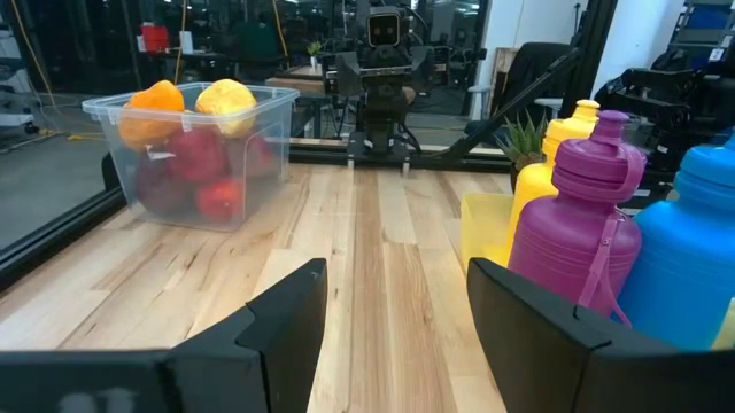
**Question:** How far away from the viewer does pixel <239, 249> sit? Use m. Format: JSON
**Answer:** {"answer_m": 0.436}

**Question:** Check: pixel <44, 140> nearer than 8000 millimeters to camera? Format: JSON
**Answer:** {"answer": true}

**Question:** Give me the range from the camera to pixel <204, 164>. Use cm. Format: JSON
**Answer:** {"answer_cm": 42.4}

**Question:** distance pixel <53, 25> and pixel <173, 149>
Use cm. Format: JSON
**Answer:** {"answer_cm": 465.4}

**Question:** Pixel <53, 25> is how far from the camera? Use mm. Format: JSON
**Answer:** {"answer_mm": 3619}

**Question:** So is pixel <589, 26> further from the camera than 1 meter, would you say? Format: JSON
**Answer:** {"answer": false}

